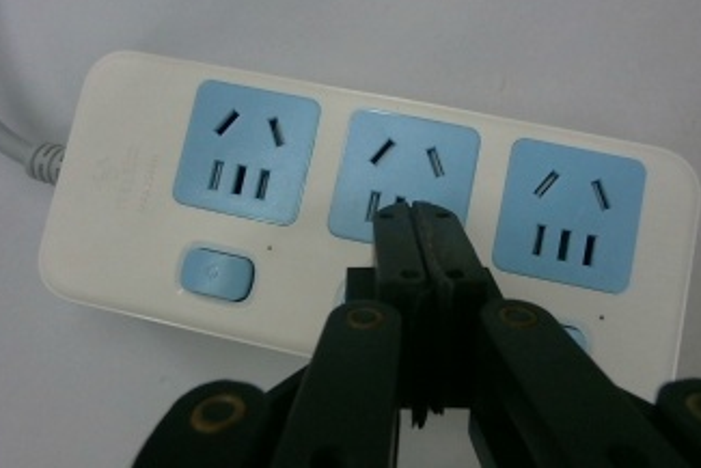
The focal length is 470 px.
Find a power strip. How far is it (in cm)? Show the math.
Position in the image: (234, 167)
Opposite edges: (61, 174), (687, 287)
Apparent span = √((687 - 61)² + (287 - 174)²) = 636 px
True span ≈ 16.3 cm
Depth = focal length · true span / apparent span = 470 · 16.3 / 636 = 12.0 cm
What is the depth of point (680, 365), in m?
0.138
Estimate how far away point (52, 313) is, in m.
0.149
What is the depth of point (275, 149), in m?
0.121
